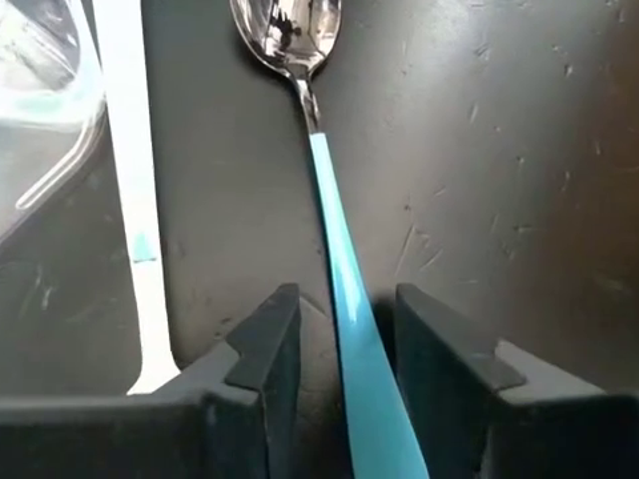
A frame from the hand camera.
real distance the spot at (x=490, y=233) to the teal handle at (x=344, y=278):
4.7 cm
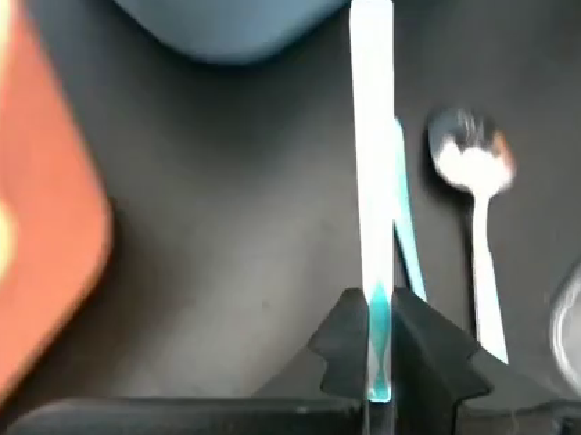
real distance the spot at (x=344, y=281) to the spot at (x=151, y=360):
8.5 cm
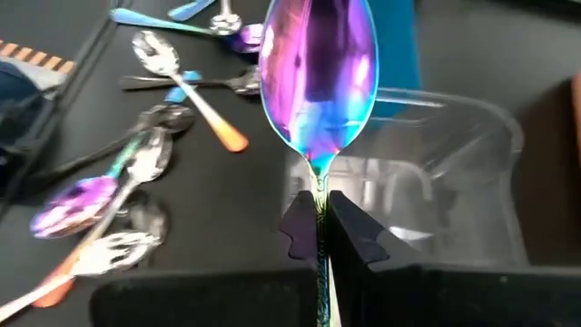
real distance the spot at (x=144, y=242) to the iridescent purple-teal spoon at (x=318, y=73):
22.2 cm
